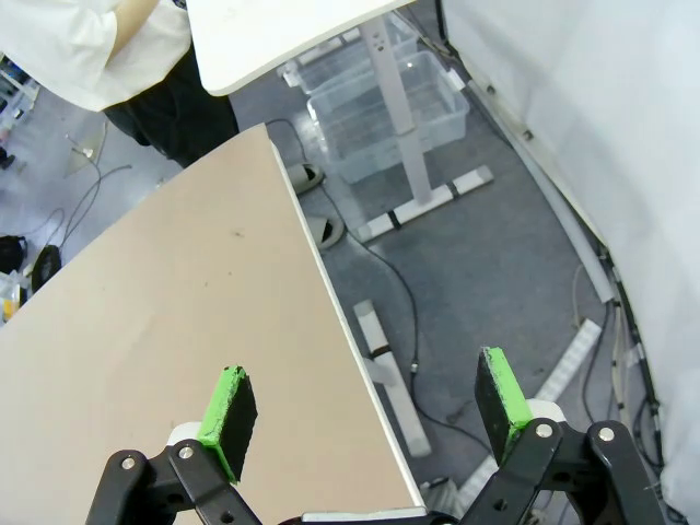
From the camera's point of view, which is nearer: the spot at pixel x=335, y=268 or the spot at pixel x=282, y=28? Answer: The spot at pixel x=282, y=28 is closer.
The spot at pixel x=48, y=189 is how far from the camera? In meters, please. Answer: Around 2.17 m.
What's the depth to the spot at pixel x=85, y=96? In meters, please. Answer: The spot at pixel x=85, y=96 sits about 0.63 m away.
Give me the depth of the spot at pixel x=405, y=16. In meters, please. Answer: 1.67 m, roughly.
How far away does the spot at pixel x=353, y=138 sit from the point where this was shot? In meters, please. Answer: Around 1.42 m.
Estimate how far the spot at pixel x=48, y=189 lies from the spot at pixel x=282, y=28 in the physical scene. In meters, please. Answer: They're about 2.61 m apart.
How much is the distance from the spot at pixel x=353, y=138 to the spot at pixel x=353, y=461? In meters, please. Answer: 1.28 m or so.
